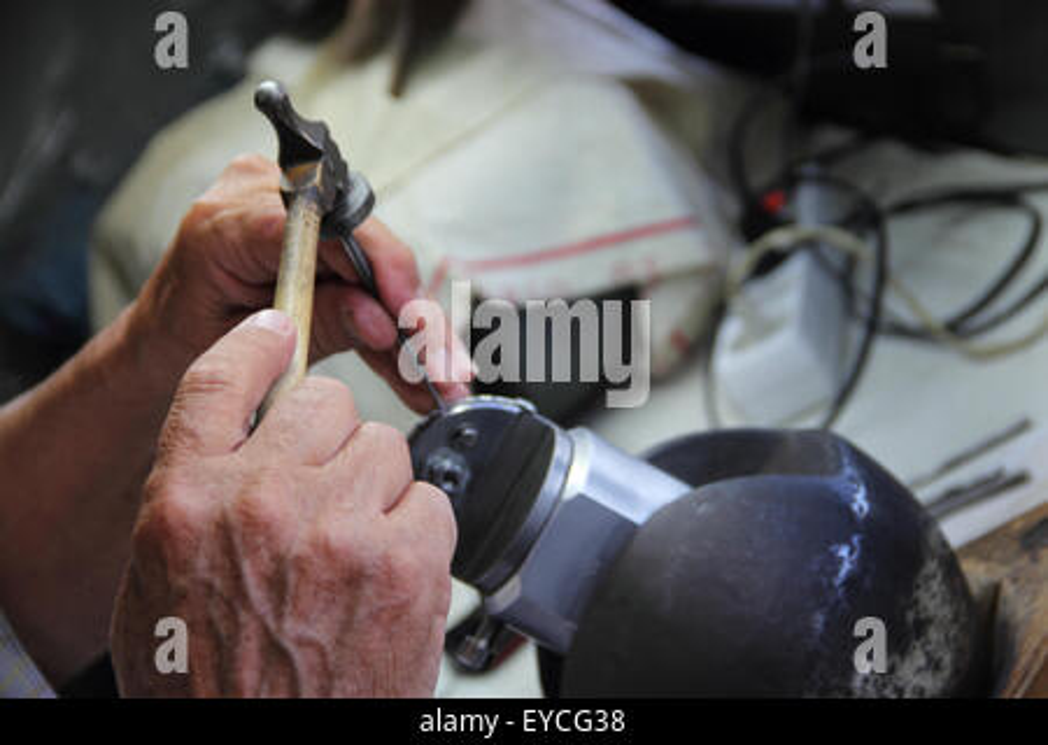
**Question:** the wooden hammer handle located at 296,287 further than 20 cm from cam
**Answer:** Yes.

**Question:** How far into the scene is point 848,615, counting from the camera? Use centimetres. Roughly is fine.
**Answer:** 46 cm from the camera.

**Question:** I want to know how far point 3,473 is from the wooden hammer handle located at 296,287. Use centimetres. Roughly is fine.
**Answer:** About 21 cm, straight-line.

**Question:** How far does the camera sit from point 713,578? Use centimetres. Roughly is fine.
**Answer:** About 47 cm from the camera.

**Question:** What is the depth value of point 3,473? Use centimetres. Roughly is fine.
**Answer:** Close to 59 cm.

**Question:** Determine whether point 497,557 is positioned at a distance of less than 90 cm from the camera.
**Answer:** Yes.

